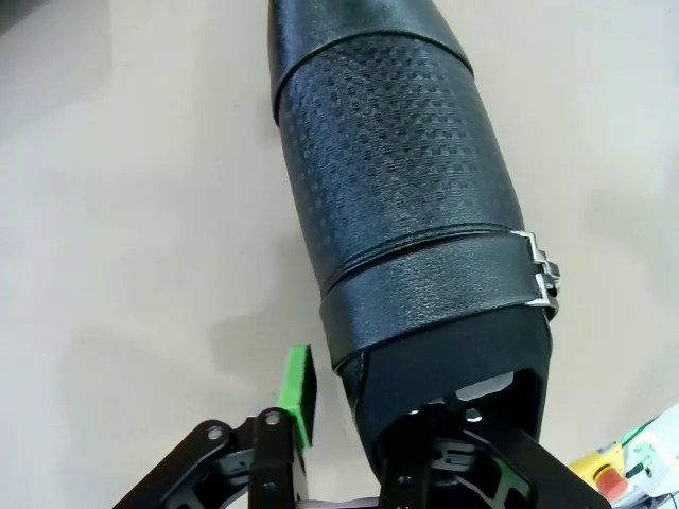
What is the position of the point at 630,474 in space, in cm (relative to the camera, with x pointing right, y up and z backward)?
(42.5, -31.4, -38.2)

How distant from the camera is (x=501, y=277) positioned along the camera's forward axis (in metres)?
0.099

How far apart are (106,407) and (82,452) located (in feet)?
0.202

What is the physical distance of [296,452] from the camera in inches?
3.83

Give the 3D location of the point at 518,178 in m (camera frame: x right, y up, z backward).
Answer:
(0.090, 0.041, -0.179)

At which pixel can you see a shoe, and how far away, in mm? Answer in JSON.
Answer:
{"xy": [403, 212], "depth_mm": 105}

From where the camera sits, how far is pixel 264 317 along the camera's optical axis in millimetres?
189

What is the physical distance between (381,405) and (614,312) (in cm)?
20.1

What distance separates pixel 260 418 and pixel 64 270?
15.3cm

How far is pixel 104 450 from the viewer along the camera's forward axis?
209 mm

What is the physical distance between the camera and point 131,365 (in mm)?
192

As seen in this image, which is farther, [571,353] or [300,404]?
[571,353]

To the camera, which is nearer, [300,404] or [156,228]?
[300,404]

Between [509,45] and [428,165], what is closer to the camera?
[428,165]

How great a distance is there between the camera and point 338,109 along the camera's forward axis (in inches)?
4.55

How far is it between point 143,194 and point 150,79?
5.7 centimetres

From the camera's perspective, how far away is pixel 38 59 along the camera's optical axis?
5.59 inches

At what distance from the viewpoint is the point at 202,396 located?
199 millimetres
